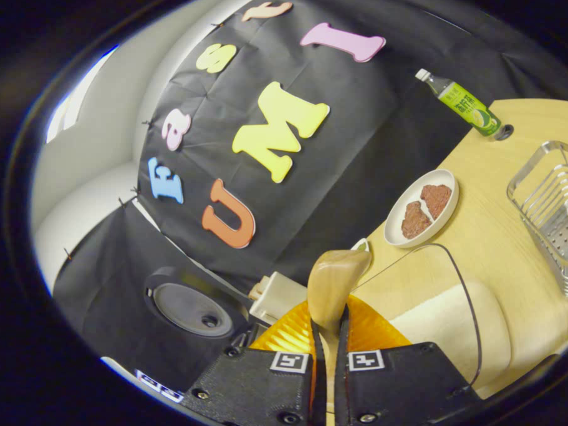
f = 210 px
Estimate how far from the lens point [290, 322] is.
Maybe 4 inches.

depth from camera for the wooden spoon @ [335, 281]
Approximately 4 inches.

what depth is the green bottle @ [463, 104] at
8 inches from the camera.

